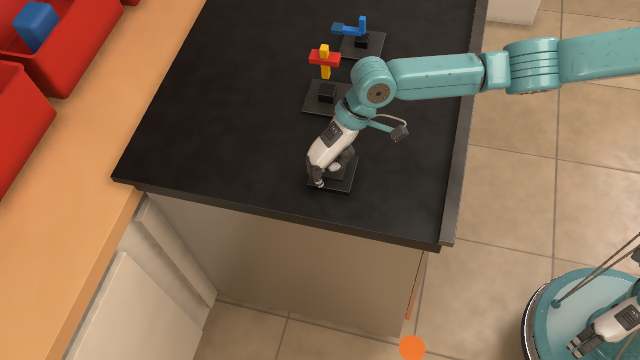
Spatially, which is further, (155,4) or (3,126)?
(155,4)

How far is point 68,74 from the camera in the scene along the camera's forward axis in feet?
4.060

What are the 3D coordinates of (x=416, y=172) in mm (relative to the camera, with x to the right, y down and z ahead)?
(200, -16, 1059)

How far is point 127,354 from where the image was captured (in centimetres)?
125.8

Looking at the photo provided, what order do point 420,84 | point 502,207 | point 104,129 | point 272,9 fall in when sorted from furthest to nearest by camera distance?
point 502,207 > point 272,9 > point 104,129 > point 420,84

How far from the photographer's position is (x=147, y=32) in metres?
1.360

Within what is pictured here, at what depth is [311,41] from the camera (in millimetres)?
1276

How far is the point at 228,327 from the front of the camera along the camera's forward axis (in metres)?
1.845

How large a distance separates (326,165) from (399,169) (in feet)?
0.676

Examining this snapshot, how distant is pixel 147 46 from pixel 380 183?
73.0 cm

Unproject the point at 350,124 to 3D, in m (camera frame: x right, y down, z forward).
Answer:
(0.053, -0.096, 0.889)

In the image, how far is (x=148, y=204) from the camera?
4.016 ft

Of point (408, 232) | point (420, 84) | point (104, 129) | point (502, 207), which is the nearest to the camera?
point (420, 84)

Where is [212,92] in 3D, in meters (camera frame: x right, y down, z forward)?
(-0.254, -0.207, 1.209)

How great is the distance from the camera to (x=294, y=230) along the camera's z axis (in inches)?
45.92

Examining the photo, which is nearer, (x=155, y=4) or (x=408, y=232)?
(x=408, y=232)

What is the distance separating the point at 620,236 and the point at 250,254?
142.9cm

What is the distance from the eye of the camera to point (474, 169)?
83.52 inches

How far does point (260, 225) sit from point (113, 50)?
61.2cm

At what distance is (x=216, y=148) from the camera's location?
1123mm

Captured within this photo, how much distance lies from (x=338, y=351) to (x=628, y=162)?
1.405 metres

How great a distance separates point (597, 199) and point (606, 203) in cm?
3.5

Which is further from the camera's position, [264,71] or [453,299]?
[453,299]
